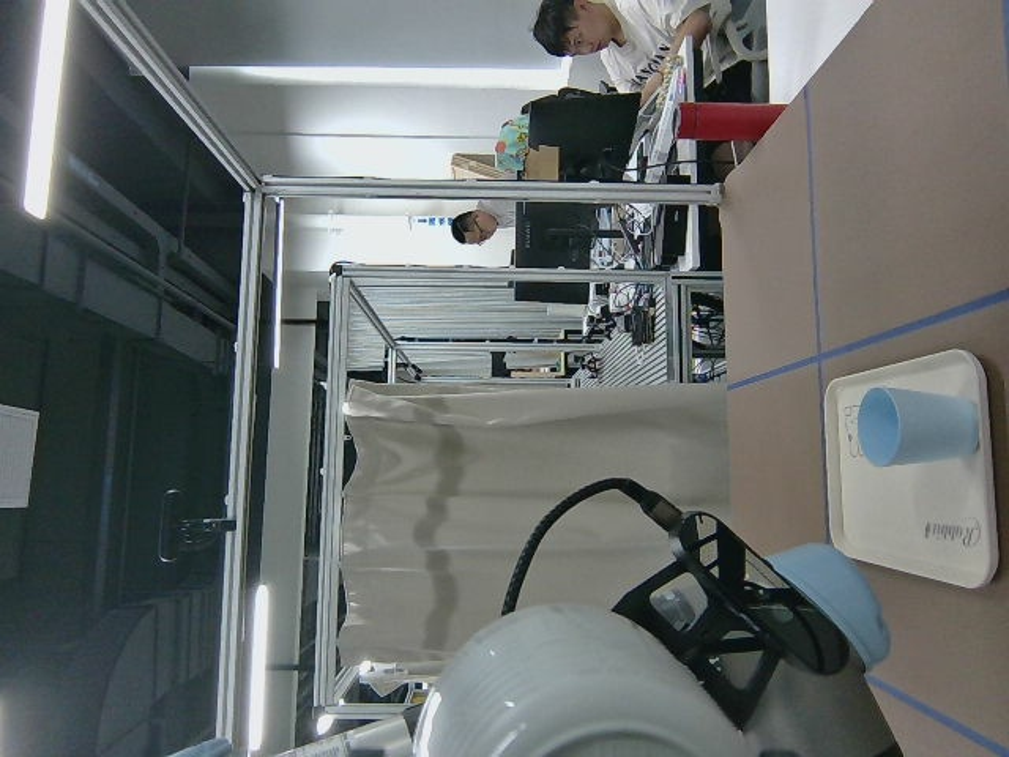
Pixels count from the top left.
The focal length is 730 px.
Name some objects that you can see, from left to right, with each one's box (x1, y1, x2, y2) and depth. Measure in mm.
1. beige curtain: [339, 383, 728, 664], 1966 mm
2. black computer monitor: [528, 90, 640, 181], 2194 mm
3. red cylinder: [676, 103, 787, 142], 1296 mm
4. white rectangular tray: [825, 350, 998, 588], 730 mm

